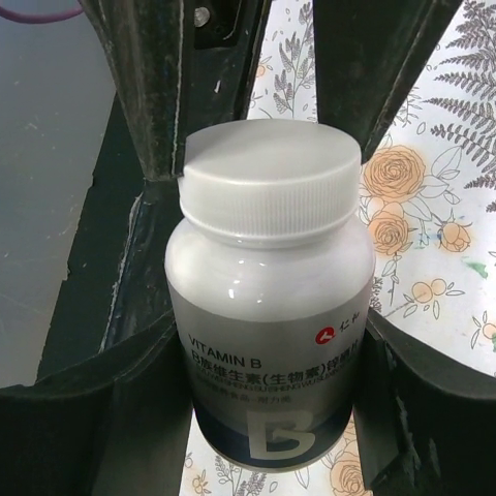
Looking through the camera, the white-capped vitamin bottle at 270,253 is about 7.9cm away.
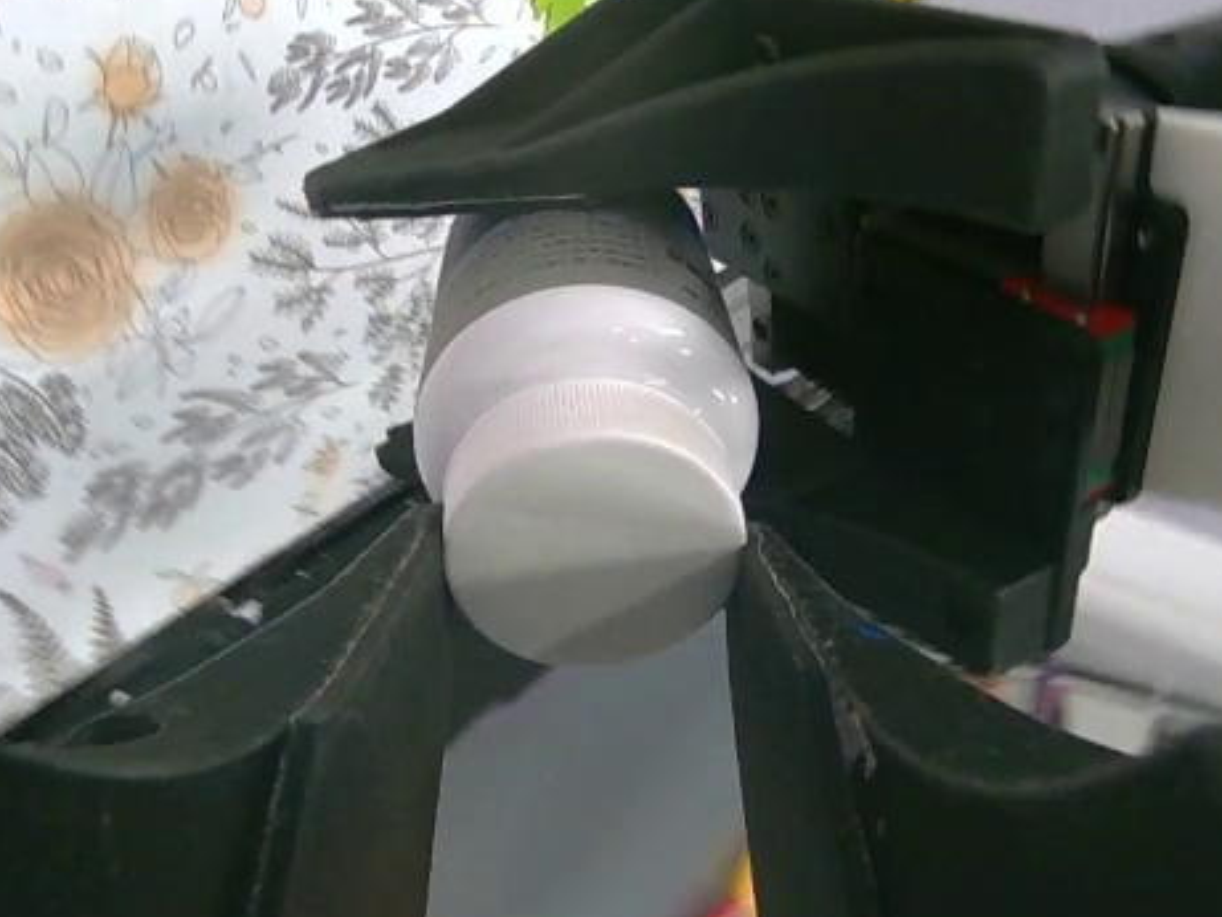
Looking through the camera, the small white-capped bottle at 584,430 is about 12.2cm away.
